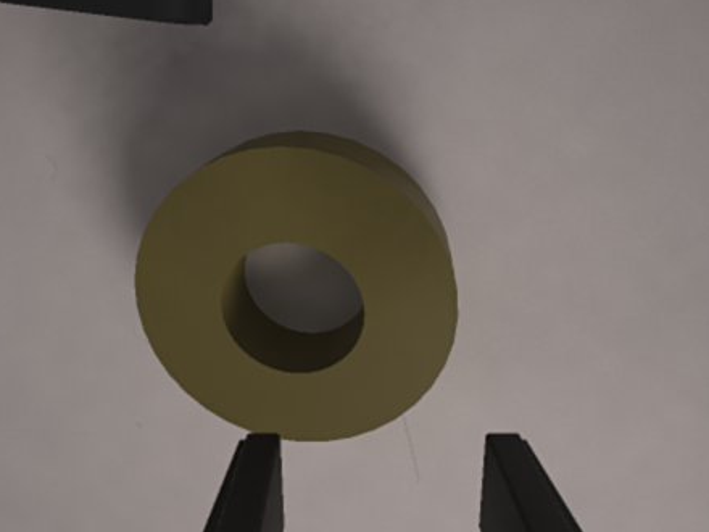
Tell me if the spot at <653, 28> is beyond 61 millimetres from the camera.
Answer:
Yes
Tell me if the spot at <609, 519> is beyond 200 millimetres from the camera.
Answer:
No
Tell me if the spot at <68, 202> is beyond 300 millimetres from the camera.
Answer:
No
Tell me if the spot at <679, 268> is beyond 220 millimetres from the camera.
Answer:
No
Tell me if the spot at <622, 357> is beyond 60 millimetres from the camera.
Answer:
Yes
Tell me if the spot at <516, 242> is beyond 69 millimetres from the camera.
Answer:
Yes
